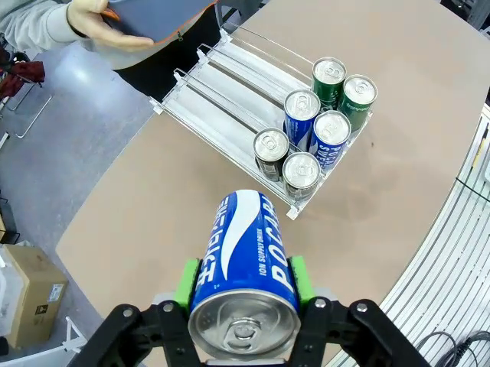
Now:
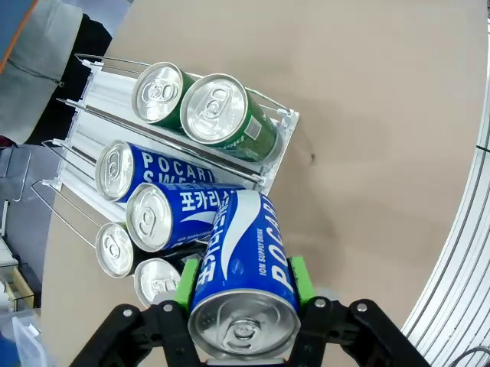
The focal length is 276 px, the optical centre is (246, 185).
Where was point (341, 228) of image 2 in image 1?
[380, 189]
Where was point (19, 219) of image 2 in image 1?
[14, 155]
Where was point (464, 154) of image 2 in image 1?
[453, 170]
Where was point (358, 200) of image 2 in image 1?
[392, 176]
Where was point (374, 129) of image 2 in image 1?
[406, 141]
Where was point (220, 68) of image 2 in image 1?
hidden
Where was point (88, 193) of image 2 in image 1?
[195, 122]
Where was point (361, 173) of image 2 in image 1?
[396, 162]
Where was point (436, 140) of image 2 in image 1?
[438, 157]
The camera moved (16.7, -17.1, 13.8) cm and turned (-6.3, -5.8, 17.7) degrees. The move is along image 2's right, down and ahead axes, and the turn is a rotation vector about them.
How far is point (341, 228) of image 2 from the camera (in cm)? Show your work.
In image 1: (380, 189)
Lens distortion: too large to triangulate
Depth ≈ 29.5 cm
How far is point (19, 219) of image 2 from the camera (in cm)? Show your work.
In image 1: (14, 155)
Lens distortion: too large to triangulate
Depth ≈ 186.4 cm
